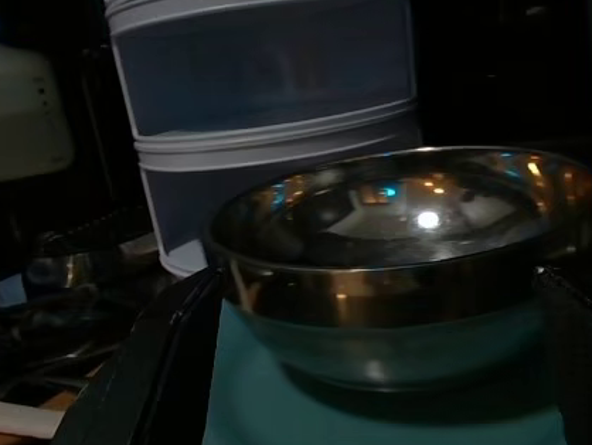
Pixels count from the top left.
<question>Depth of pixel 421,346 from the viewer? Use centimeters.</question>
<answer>18.6 centimeters</answer>
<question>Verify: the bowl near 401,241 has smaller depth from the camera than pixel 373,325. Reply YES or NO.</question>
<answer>NO</answer>
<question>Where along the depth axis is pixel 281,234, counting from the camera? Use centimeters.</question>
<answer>27.5 centimeters</answer>
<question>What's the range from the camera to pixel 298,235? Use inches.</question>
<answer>11.0 inches</answer>
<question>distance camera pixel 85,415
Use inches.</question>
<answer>2.8 inches</answer>
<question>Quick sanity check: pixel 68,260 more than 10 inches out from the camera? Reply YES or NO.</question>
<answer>YES</answer>
